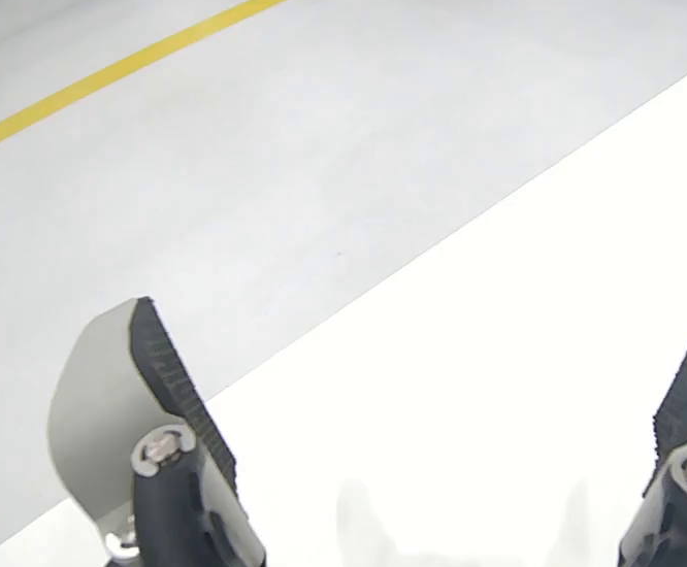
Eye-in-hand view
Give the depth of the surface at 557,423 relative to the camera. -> 25.7 cm
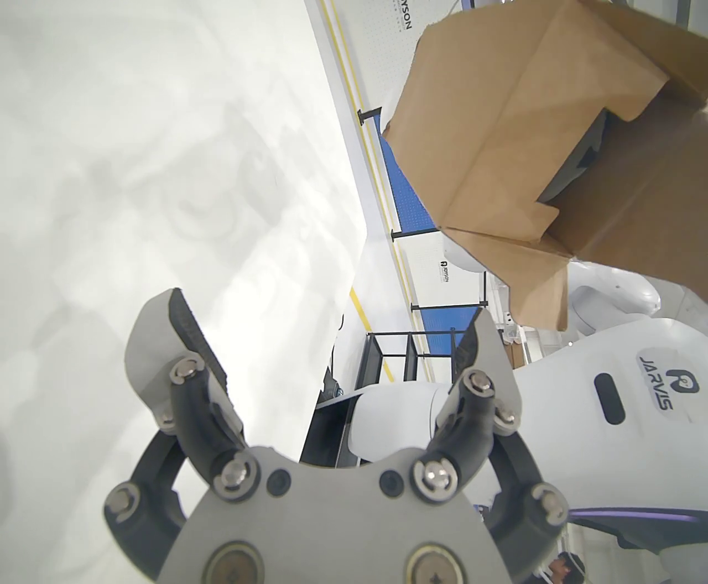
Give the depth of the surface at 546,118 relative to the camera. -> 8.3 cm
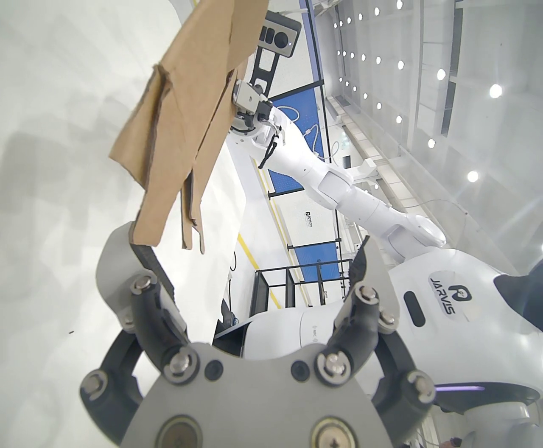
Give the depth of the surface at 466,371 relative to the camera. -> 27.9 cm
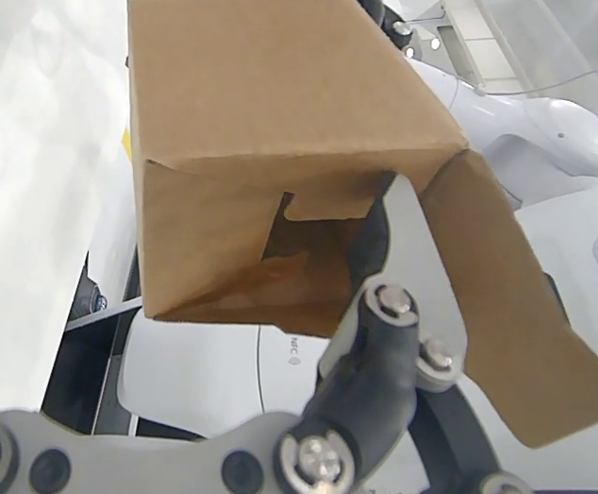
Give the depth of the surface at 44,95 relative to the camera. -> 32.8 cm
